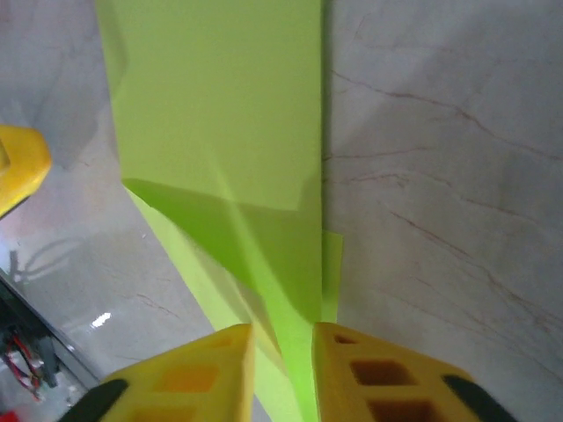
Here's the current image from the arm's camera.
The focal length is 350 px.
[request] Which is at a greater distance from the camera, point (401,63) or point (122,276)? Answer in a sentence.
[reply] Of the pair point (401,63) and point (122,276), the one farther out is point (122,276).
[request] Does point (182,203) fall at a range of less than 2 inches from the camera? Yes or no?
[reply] No.
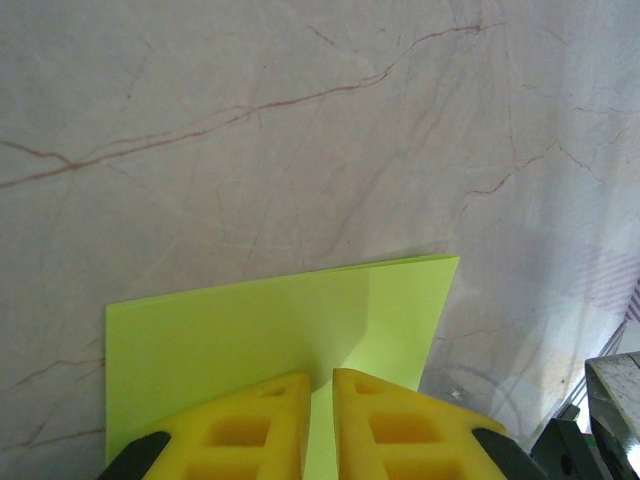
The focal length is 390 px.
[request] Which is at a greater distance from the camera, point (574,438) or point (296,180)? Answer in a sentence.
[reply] Of the pair point (574,438) and point (296,180), the one farther out is point (574,438).
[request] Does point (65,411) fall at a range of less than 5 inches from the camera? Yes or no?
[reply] Yes.
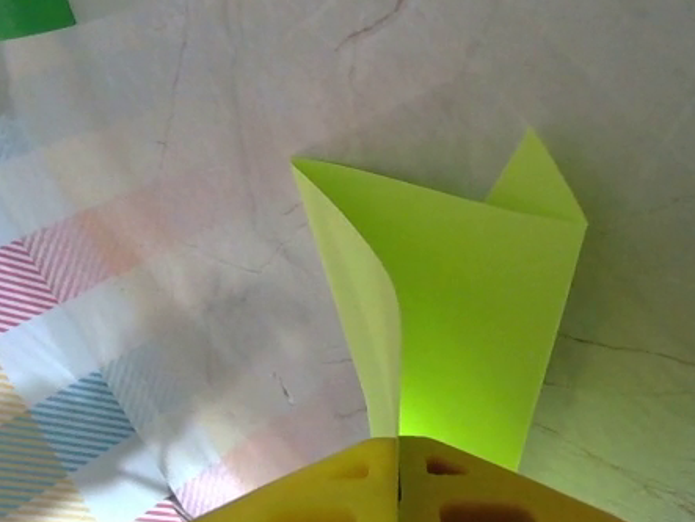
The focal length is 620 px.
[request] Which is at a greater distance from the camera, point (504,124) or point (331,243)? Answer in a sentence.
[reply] Of the pair point (504,124) and point (331,243), the one farther out is point (331,243).
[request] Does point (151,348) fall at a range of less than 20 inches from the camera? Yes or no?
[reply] Yes.
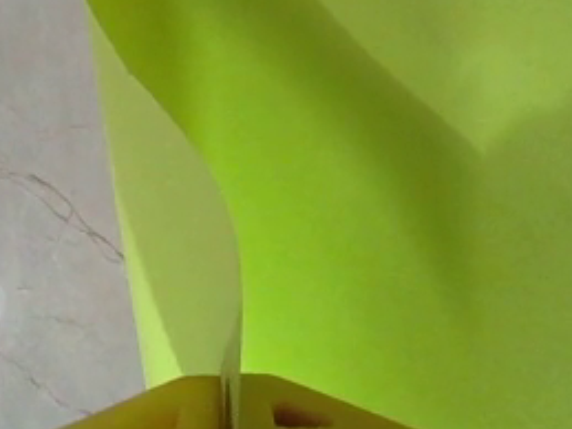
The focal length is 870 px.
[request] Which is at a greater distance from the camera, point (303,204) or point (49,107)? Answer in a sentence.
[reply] Of the pair point (303,204) and point (49,107), the one farther out is point (49,107).
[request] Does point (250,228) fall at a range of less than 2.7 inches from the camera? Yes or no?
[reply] No.
